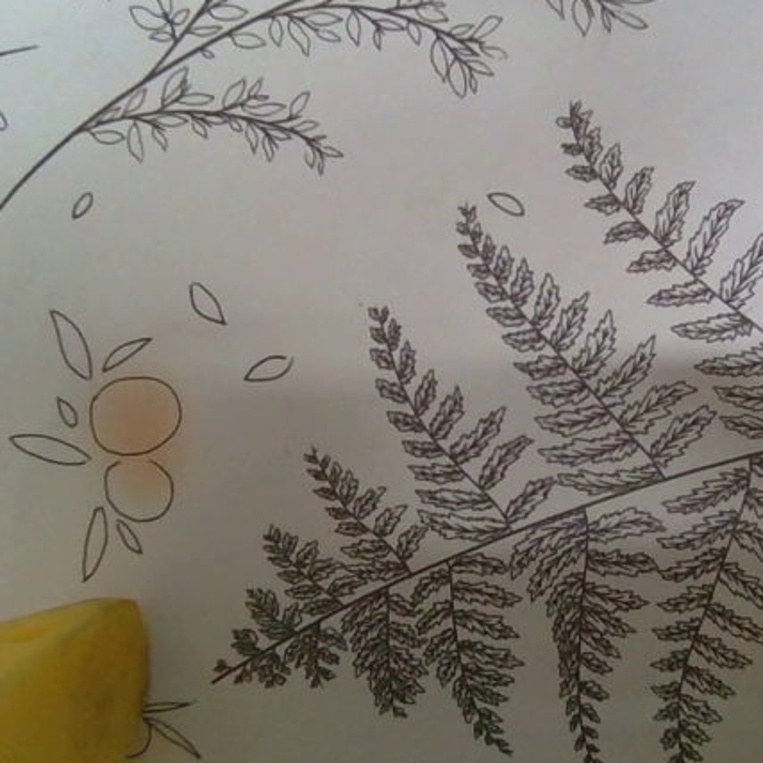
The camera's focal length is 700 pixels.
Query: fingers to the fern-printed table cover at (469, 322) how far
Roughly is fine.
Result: Roughly 4 centimeters
